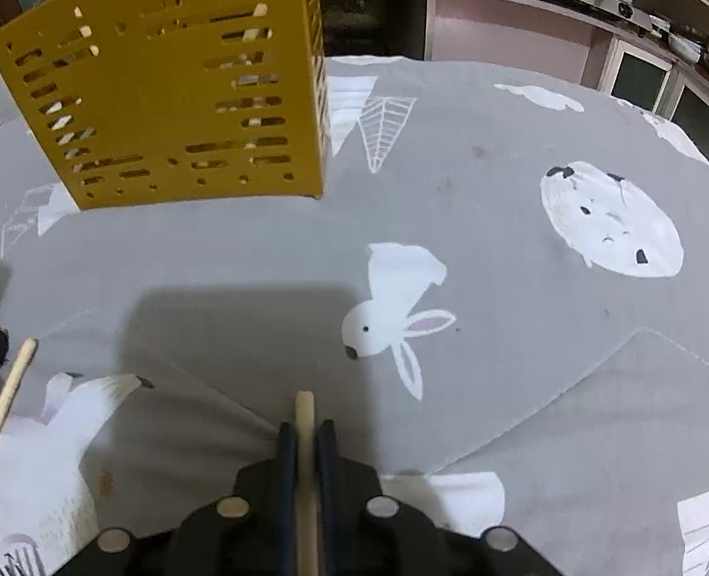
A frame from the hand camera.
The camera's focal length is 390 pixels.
**Question:** Would you say point column 231, row 33 is behind point column 80, row 172, depth-wise, from the camera's view?
**Answer:** No.

**Question:** Checking: how far is point column 415, row 444 from my camera right now? No need to be exact. Don't use digits.
**Answer:** Twelve centimetres.

**Question:** Check which of point column 456, row 121 and point column 48, row 357 is farther from the camera.
**Answer:** Point column 456, row 121.

**Question:** Compare the depth of point column 564, row 524 and point column 565, row 323. Which is farther?
**Answer:** Point column 565, row 323.

